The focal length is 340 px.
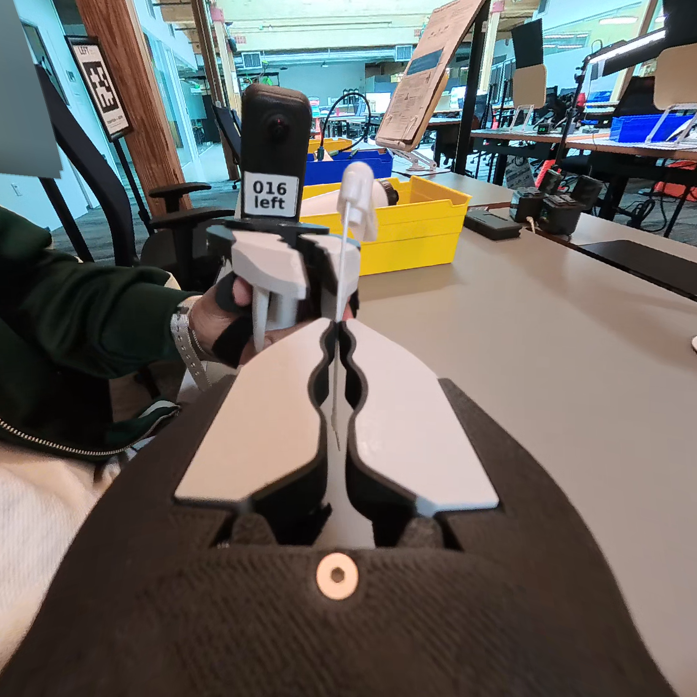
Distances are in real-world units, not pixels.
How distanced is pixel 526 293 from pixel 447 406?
0.44 meters

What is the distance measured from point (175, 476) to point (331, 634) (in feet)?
0.14

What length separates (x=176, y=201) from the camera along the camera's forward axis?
137.3 centimetres

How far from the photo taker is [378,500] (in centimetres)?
7.2

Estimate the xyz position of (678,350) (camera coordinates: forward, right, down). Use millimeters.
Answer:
(349, 329, 1)

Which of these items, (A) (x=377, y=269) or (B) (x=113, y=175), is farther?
(B) (x=113, y=175)

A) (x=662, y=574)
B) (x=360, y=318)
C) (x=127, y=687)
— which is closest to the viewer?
(x=127, y=687)

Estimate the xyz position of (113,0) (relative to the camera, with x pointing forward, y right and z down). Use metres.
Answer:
(1.239, -0.894, -1.323)

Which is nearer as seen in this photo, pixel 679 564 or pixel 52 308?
pixel 679 564

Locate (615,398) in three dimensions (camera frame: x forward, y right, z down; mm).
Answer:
(297, 227, 42)

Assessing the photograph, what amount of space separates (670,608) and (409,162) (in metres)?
1.57

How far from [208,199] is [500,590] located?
17.472ft

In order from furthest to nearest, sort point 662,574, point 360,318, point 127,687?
point 360,318, point 662,574, point 127,687

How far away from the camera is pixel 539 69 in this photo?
84.86 inches

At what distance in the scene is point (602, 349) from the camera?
13.92 inches

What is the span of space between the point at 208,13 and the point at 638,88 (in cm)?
515.5

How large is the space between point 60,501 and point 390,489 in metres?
0.27

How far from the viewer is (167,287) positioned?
13.12 inches

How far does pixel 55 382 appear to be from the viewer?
29.4cm

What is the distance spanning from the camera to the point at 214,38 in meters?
4.80

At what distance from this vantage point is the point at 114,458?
0.984ft

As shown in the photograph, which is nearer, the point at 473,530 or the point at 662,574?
the point at 473,530

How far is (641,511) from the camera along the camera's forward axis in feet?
0.72
